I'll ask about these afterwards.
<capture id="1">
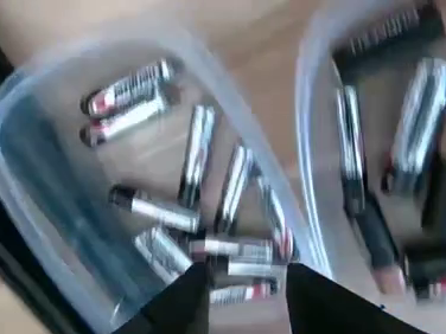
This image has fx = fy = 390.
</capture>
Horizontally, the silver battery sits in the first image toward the left.
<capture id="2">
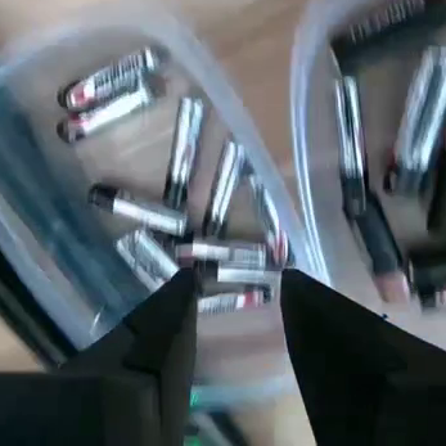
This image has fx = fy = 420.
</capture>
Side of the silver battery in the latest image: left.
